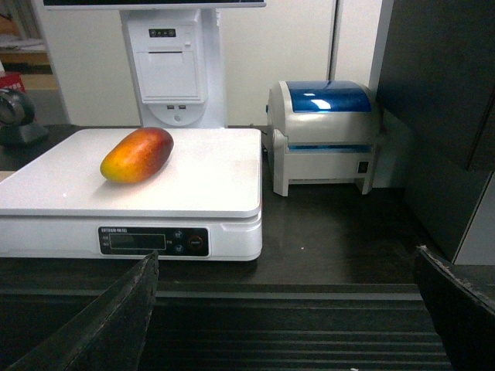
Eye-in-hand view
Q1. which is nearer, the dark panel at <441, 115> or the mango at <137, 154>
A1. The dark panel

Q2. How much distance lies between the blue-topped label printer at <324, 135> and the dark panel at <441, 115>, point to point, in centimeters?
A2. 19.3 cm

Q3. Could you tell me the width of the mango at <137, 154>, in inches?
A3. 2.3 in

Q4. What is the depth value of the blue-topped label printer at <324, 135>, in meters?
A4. 0.491 m

